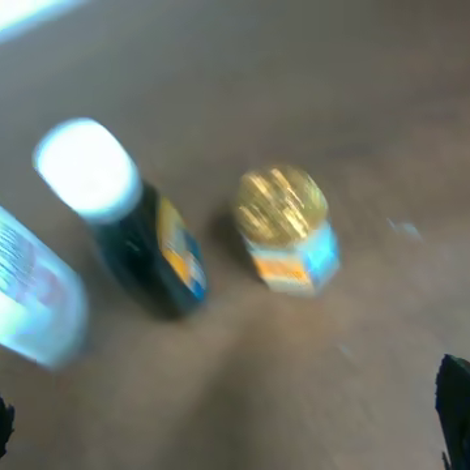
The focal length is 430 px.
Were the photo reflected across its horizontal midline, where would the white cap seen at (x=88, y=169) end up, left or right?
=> left
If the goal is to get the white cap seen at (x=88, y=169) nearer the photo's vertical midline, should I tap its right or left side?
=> left
